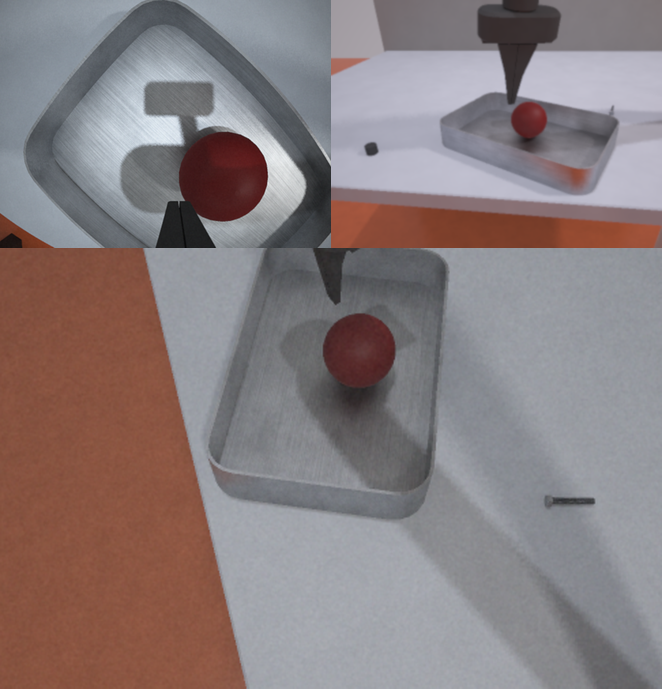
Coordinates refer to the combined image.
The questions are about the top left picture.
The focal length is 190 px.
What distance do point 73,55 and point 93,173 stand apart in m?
0.121

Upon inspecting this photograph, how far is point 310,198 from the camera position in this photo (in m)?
0.167

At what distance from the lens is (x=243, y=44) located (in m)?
0.168

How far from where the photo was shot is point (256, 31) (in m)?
0.167

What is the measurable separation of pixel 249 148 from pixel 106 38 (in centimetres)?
12.4

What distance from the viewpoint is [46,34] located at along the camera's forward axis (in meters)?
0.173

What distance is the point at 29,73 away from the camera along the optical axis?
174 millimetres

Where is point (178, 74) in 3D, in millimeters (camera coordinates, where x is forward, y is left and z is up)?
(167, -11, 43)

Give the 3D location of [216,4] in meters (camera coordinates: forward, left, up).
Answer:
(0.167, -0.053, 0.122)

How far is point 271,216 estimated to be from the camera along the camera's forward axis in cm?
16.9

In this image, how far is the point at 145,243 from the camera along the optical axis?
173 mm

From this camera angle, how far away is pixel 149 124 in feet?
0.556

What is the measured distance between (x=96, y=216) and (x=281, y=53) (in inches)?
9.58

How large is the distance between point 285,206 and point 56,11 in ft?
1.101

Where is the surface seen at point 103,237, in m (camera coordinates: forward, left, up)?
(0.141, 0.053, -0.098)

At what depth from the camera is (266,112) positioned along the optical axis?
166 millimetres

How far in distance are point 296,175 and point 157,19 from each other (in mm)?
206
